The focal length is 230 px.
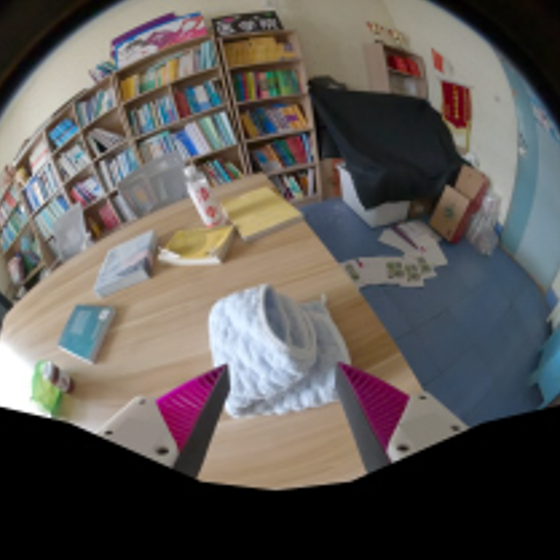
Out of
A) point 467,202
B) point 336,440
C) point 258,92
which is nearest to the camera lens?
point 336,440

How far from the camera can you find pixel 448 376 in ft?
2.82

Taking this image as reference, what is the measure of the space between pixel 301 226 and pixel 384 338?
1.247 ft

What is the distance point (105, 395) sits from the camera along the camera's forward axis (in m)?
0.35

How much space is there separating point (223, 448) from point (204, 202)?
23.34 inches

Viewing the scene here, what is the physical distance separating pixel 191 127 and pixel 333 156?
120.3 centimetres

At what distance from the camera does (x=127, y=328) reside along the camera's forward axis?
479 mm

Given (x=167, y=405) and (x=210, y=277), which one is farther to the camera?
(x=210, y=277)

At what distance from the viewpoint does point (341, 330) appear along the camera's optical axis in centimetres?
39.6

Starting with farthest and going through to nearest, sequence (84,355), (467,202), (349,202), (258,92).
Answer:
(349,202) > (258,92) > (467,202) > (84,355)

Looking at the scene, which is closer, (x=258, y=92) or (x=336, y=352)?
(x=336, y=352)

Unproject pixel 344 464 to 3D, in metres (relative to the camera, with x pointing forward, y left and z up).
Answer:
(0.241, -0.092, -0.261)

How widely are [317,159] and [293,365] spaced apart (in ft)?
6.51

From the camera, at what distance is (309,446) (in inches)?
10.73

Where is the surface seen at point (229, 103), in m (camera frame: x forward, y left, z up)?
(1.372, 0.381, 1.345)

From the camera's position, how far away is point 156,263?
24.85 inches

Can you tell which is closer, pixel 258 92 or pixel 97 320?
pixel 97 320

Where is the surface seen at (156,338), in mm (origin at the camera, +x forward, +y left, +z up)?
(447, 266, -128)

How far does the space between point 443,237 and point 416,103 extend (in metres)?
1.42

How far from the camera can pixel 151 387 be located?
14.46 inches

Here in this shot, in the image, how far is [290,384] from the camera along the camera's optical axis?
0.919 ft

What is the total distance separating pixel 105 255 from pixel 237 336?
0.79 meters

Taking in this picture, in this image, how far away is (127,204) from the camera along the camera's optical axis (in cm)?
111.8
